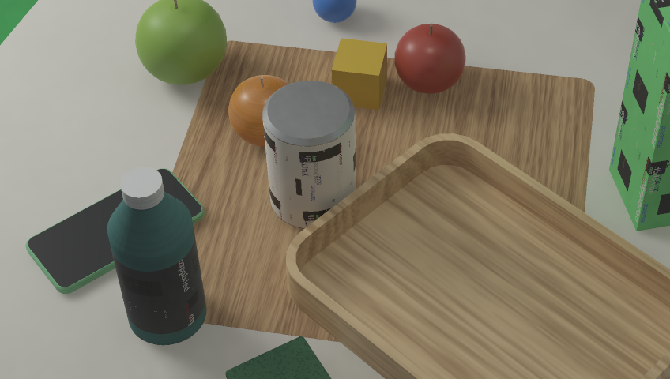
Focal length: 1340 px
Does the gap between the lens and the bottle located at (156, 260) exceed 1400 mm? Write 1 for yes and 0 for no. 0
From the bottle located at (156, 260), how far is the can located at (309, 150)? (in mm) About 157 mm.
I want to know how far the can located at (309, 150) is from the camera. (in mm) About 1054 mm.
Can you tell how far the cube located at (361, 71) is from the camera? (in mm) About 1196 mm.
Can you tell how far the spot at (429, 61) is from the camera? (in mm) About 1192 mm.
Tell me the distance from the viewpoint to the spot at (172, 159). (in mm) About 1189 mm.
